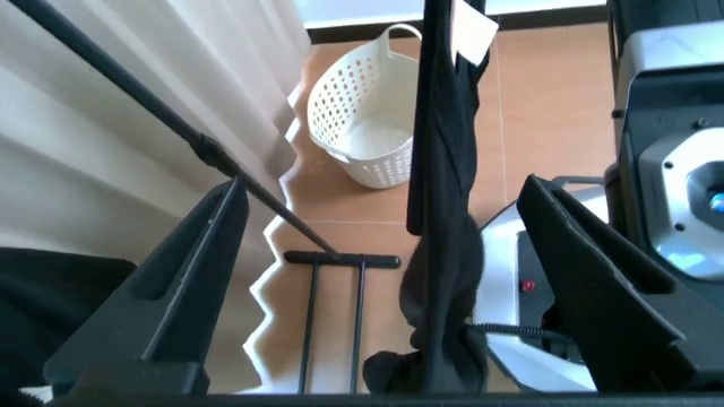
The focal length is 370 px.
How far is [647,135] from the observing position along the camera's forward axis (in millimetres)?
383

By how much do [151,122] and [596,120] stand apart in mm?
1404

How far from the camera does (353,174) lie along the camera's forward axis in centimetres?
127.2

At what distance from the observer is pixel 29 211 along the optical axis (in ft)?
1.82

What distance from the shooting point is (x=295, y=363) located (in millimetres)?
1208

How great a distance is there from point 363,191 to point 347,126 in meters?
0.27

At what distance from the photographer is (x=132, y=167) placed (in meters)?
0.69

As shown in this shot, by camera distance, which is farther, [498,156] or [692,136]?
[498,156]

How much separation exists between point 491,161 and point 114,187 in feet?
3.83

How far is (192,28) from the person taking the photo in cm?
78.6

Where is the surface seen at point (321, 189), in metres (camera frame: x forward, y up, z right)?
(1.416, 0.058, -0.139)

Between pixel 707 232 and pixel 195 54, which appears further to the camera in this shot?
pixel 195 54

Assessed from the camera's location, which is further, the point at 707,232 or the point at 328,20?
the point at 328,20

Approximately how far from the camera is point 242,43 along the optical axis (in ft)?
3.11

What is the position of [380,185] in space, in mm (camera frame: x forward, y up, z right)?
(1313, 66, 82)

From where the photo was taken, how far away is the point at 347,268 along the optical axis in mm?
1276

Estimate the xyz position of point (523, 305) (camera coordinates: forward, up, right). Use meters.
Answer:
(0.904, -0.253, 0.413)

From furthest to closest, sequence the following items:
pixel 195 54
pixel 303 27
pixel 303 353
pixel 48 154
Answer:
pixel 303 27
pixel 303 353
pixel 195 54
pixel 48 154

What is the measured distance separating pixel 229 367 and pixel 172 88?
80.2cm

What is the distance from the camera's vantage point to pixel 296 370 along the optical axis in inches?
47.27

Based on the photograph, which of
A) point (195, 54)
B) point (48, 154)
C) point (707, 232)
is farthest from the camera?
point (195, 54)

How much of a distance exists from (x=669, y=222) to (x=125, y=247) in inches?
33.02

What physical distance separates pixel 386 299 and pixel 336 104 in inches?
27.57
